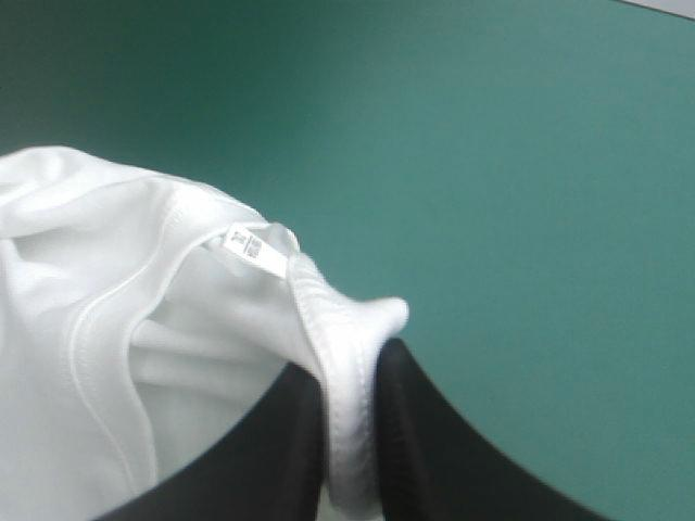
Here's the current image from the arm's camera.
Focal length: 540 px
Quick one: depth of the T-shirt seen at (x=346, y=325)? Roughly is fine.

0.11 meters

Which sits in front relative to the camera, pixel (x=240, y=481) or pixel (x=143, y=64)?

pixel (x=240, y=481)

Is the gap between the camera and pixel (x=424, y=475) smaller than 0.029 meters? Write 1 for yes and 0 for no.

0

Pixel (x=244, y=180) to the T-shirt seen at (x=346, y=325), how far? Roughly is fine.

0.19 meters

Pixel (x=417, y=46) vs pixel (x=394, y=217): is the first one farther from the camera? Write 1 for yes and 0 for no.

1

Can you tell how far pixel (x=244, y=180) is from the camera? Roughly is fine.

0.28 meters

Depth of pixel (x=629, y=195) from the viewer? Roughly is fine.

0.30 meters

